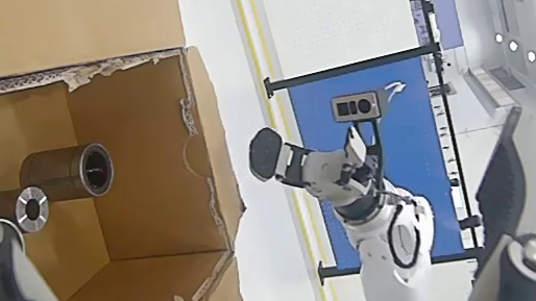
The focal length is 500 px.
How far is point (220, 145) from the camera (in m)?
0.57
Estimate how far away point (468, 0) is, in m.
7.28
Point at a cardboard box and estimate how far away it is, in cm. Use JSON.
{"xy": [54, 23], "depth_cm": 31.0}
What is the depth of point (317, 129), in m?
3.40
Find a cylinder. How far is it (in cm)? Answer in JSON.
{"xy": [64, 172], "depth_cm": 45.8}
